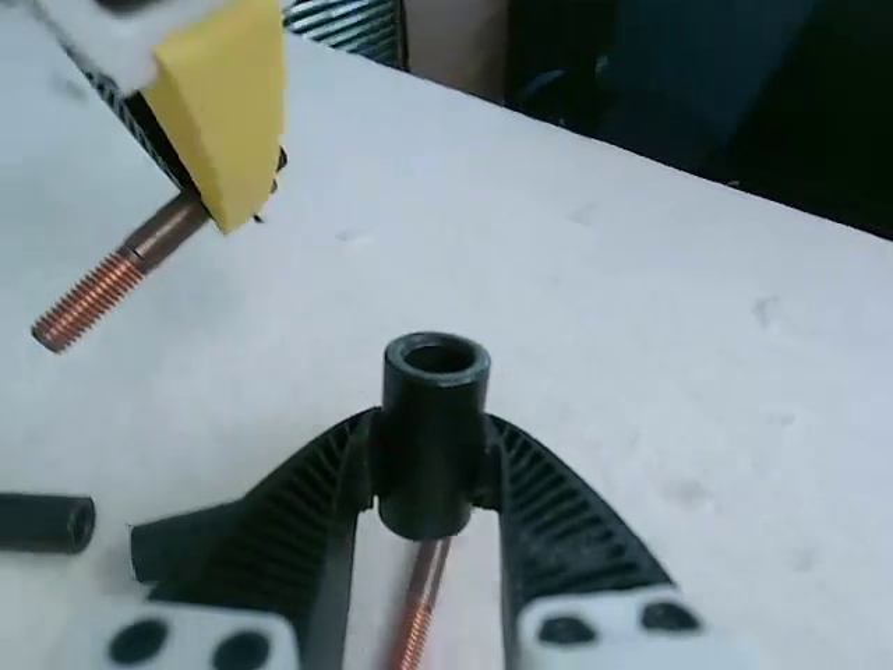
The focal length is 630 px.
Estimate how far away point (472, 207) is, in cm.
35.8
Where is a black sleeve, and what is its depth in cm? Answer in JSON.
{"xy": [434, 398], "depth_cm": 11.9}
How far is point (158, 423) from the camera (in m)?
0.235
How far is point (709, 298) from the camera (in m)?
0.321
